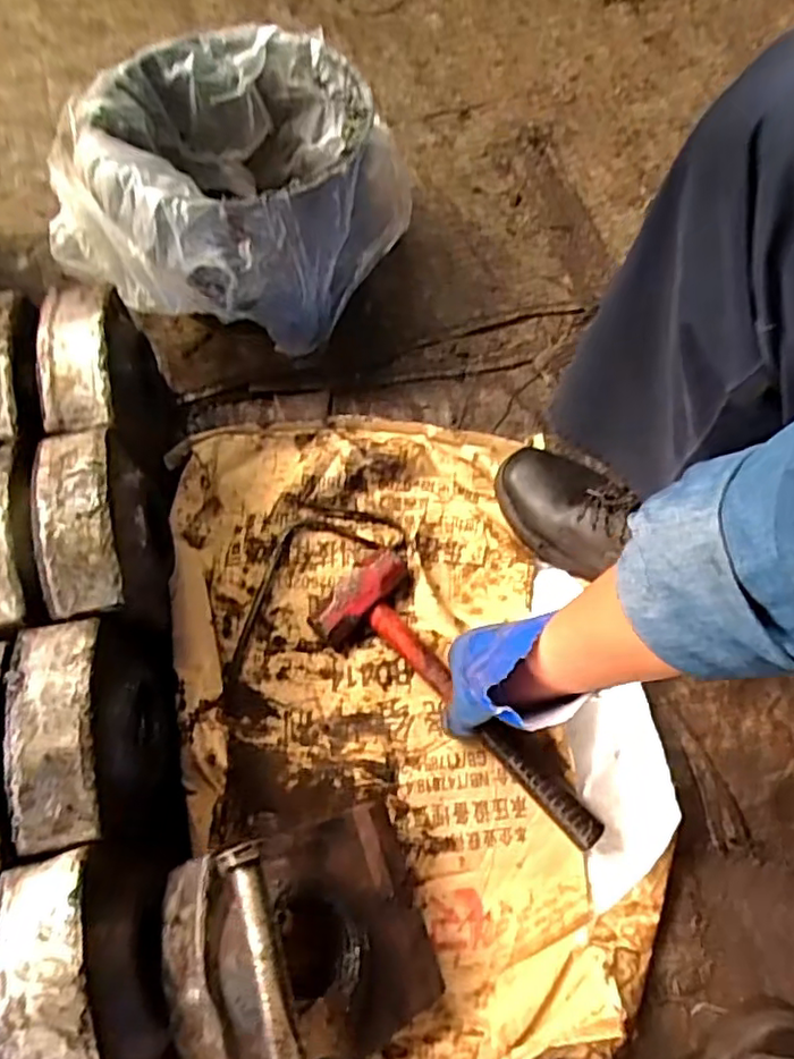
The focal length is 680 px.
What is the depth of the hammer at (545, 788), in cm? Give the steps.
Opposite edges: (325, 602), (603, 828)
Physical size across the line of sight ≈ 34.0 cm
Size in the image = √((603 - 325)² + (828 - 602)²) = 358 px
Distance = focal length × physical size / size in the image = 680 × 34.0 / 358 = 64.6 cm
